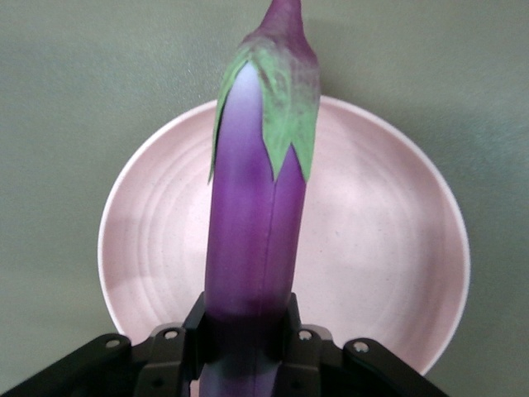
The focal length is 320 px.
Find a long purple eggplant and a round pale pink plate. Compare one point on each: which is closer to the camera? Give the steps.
Long purple eggplant: pixel (269, 97), depth ~ 9.3 cm
Round pale pink plate: pixel (383, 270), depth ~ 18.7 cm
Depths: 9.3 < 18.7
Closer: long purple eggplant
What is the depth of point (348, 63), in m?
0.166
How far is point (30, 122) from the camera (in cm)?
18.9
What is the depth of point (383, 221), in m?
0.179
